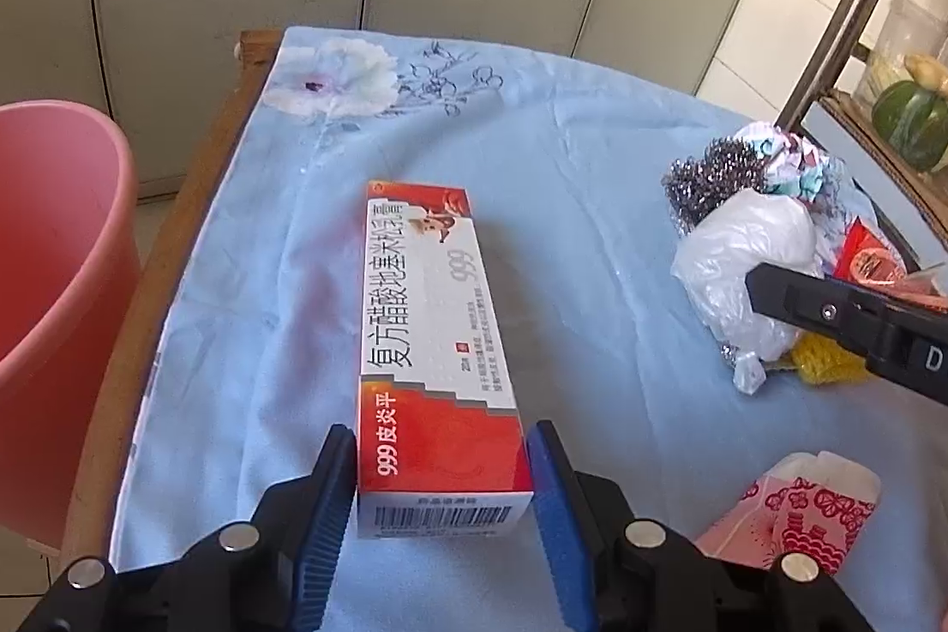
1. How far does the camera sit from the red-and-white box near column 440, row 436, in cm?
12.2cm
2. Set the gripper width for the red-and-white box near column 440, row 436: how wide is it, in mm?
38mm
